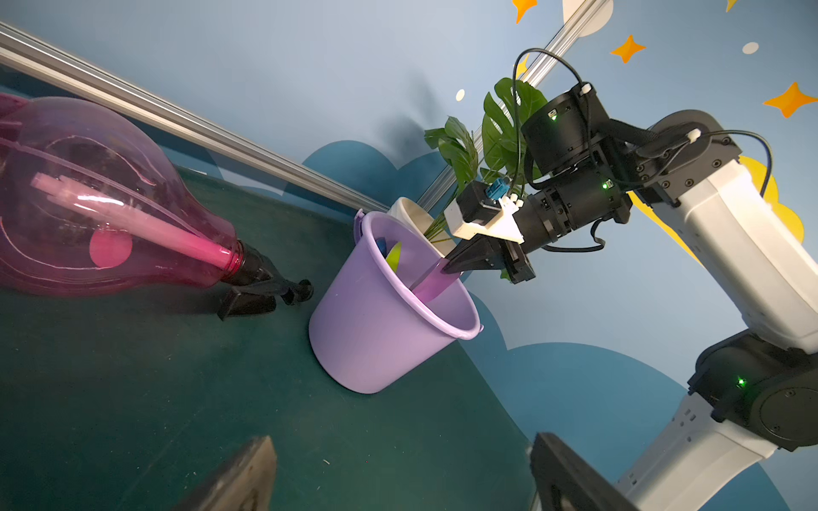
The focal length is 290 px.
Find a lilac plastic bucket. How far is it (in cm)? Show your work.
Position in the image: (376, 332)
Endpoints: (351, 253), (415, 366)
Size in pixels = √((415 - 351)² + (366 - 253)²) = 130 px
Actual size ≈ 15.9 cm
Depth = focal length · actual size / size in pixels = 290 · 15.9 / 130 = 35.5 cm
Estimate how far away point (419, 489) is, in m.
0.371
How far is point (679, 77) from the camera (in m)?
0.608
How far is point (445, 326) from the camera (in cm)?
31.0
